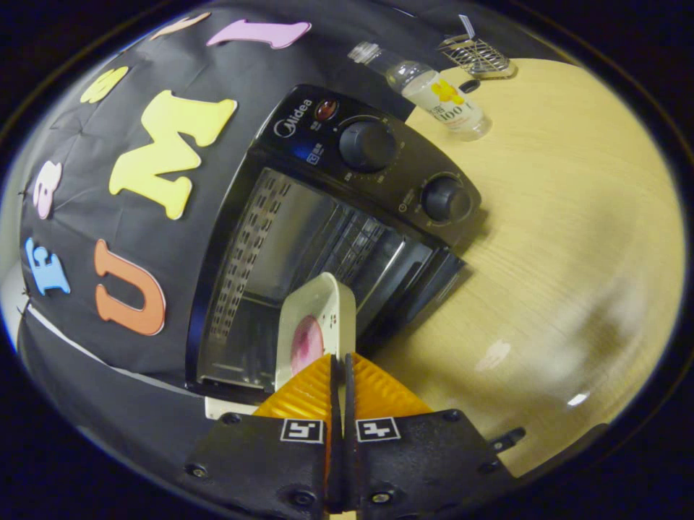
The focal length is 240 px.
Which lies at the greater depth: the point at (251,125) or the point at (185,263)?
the point at (185,263)
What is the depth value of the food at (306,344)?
7.7 inches
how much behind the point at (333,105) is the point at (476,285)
3.1 inches
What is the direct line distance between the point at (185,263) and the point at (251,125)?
17.1 inches
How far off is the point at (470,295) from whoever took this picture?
7.6 inches
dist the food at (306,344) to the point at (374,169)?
6.8 inches
